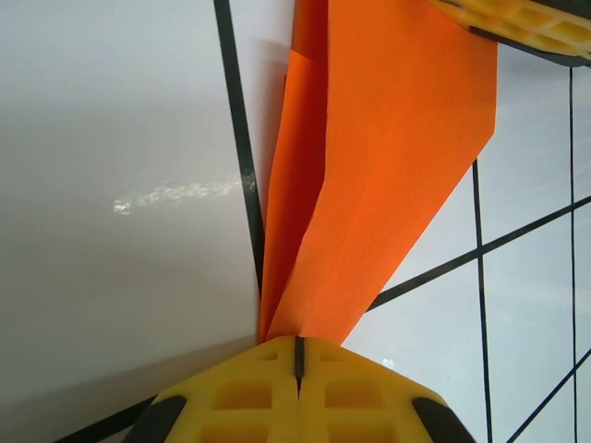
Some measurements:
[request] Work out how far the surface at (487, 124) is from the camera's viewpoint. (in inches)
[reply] 5.7 in
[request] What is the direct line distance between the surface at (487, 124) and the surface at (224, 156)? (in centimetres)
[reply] 11.3 cm
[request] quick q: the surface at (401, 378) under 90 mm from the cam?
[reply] yes
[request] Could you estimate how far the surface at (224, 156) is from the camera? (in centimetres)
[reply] 8.3 cm
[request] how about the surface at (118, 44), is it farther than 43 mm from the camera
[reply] yes
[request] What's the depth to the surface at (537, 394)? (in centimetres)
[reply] 19.1 cm
